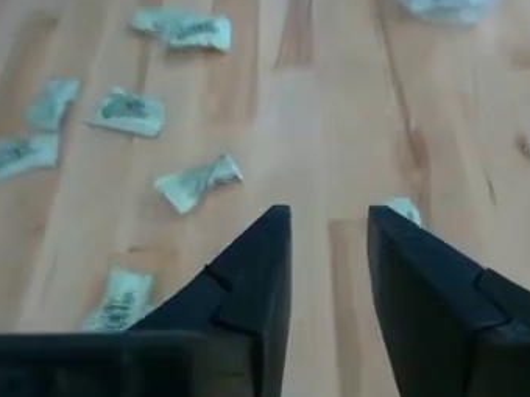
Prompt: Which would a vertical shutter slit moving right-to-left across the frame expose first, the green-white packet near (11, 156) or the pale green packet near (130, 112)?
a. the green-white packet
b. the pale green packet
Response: b. the pale green packet

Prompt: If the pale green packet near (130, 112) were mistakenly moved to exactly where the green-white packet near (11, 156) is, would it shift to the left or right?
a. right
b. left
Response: b. left

